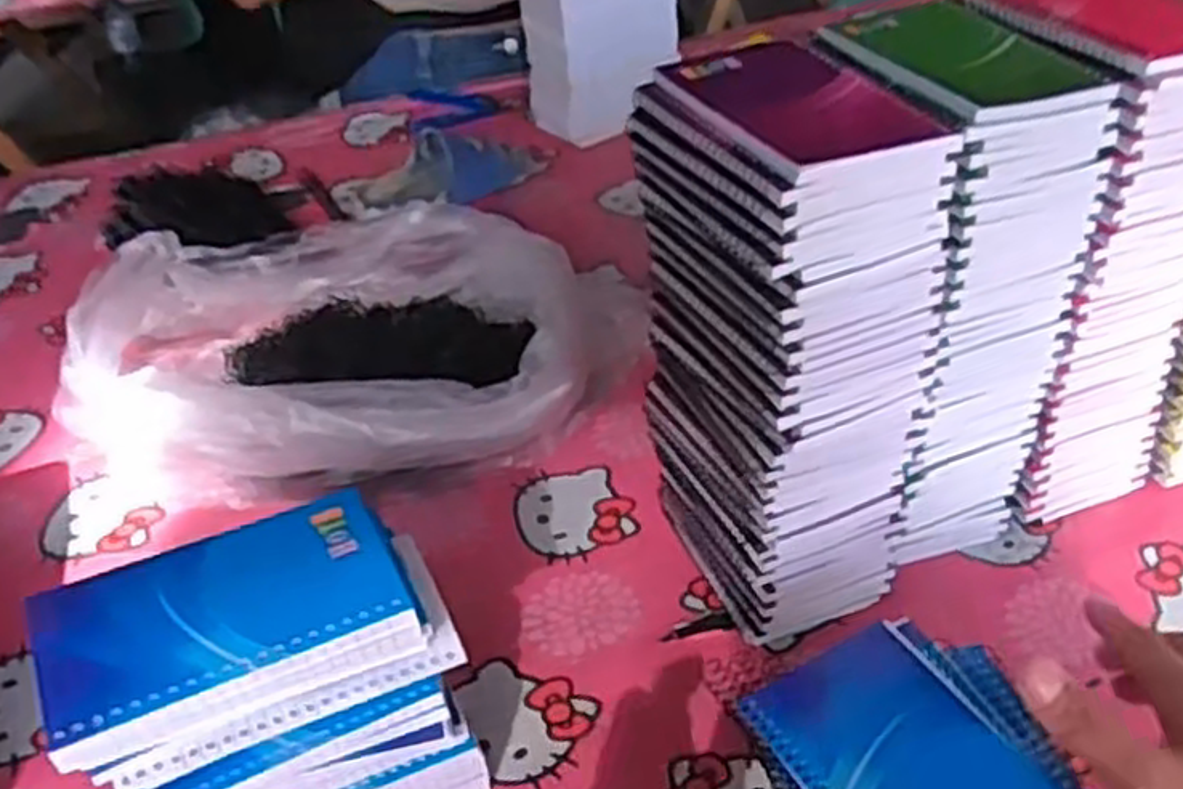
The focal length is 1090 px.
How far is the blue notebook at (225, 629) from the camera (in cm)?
42.1
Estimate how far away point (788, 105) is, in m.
0.473
